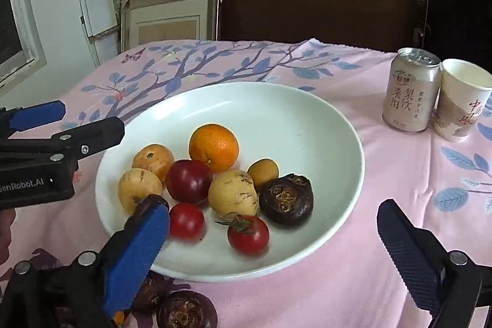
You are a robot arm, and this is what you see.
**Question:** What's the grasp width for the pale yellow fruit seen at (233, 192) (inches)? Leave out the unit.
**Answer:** 1.4

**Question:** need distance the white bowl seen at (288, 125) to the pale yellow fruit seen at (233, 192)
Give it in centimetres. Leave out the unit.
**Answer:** 13.2

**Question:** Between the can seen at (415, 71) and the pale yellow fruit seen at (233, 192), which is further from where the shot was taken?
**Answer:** can

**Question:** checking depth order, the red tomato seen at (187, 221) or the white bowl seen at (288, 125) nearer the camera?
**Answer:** red tomato

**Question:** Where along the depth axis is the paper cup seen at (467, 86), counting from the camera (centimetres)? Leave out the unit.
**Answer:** 22.4

